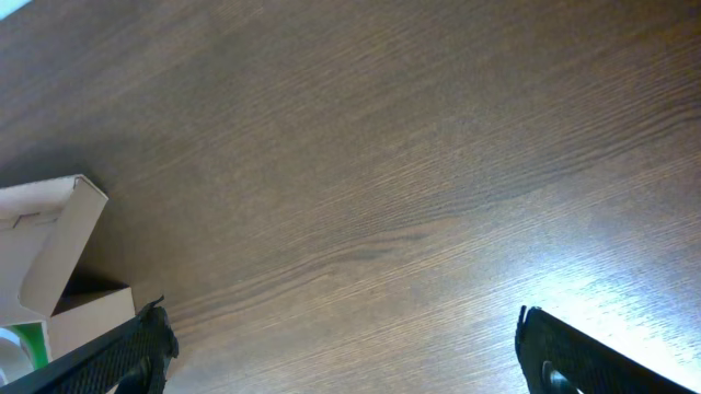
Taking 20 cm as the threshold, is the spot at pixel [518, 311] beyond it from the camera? Yes
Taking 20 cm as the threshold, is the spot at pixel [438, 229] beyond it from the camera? Yes
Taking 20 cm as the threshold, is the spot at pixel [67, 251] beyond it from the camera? Yes
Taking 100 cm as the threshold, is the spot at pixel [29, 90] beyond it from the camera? No
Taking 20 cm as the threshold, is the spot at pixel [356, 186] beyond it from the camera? Yes
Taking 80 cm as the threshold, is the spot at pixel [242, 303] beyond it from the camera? No
